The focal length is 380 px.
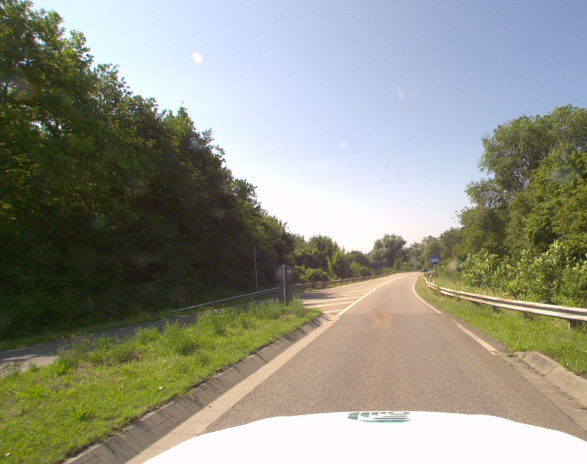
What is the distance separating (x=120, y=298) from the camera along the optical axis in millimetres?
20078

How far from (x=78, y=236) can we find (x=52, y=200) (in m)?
3.73

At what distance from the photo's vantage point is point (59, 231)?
21767 millimetres

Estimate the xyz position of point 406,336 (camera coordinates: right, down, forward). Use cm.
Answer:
(255, 231, 809)

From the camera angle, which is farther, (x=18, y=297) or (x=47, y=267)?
(x=47, y=267)

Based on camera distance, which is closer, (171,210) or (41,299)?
(41,299)

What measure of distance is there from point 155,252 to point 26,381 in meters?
20.2

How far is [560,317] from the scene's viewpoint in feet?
27.7

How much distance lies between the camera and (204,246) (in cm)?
2774

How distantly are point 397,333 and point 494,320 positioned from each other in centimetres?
332

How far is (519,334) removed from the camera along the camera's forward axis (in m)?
7.21

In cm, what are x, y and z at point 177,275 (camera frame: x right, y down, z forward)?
(-672, 269, 2517)

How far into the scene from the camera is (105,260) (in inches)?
905

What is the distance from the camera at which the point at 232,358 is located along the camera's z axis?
5971mm

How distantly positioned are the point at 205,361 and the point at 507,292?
15751mm

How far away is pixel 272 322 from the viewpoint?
9.37 meters

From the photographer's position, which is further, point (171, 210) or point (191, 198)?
point (171, 210)

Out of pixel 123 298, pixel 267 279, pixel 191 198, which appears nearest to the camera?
pixel 123 298

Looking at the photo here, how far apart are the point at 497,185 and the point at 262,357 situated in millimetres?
32926

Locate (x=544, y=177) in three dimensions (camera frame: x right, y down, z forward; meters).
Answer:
(14.40, -3.18, 19.81)

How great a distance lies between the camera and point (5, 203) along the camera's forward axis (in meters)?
18.4

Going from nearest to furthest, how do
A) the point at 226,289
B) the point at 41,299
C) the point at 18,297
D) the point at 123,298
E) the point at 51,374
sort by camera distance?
1. the point at 51,374
2. the point at 41,299
3. the point at 18,297
4. the point at 123,298
5. the point at 226,289

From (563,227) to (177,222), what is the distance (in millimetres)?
22867
